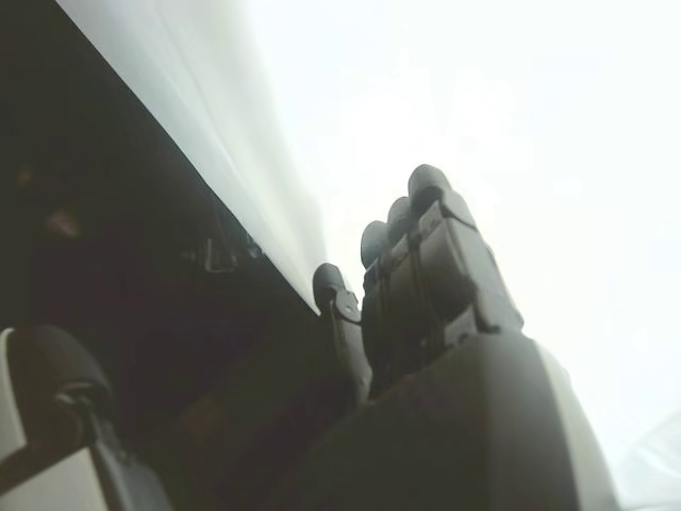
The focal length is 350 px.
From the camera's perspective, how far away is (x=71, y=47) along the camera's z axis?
354 millimetres

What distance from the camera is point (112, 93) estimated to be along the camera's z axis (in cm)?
38.5

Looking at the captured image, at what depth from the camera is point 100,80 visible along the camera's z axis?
37.7cm
